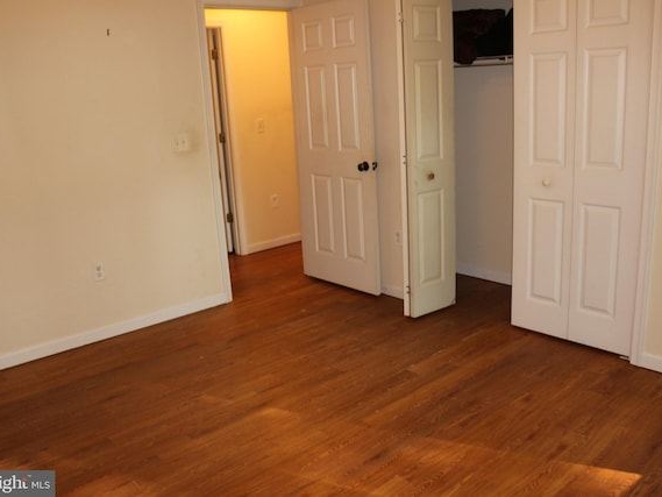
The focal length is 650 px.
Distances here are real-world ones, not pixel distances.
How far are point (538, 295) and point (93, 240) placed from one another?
2.84m

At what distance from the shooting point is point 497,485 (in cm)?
260

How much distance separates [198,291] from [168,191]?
0.78 metres

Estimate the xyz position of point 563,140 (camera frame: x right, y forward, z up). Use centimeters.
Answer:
(131, 366, 61)

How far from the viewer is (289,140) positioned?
6508 mm

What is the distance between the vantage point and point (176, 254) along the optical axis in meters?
4.67

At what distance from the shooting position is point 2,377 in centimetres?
390

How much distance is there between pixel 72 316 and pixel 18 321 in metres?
0.33

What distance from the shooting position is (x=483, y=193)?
5001mm

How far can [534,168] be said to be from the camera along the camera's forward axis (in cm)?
383

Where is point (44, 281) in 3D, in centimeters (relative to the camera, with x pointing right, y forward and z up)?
(-177, 410, -20)

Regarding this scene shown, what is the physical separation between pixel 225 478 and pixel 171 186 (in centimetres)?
238

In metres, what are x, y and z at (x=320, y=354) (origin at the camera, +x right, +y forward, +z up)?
(-0.06, 3.95, -0.64)

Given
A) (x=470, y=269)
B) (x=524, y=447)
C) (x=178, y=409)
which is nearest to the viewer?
(x=524, y=447)

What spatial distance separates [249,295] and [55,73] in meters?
2.09

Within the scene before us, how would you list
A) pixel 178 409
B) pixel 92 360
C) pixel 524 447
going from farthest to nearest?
pixel 92 360 > pixel 178 409 > pixel 524 447

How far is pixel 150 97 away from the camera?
437cm

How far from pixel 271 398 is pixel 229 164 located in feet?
10.7

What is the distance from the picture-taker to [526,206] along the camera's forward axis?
392 centimetres

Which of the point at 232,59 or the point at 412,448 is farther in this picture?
the point at 232,59

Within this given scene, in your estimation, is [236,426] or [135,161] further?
[135,161]

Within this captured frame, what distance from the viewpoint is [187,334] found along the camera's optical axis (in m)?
4.40

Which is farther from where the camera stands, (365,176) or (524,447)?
(365,176)
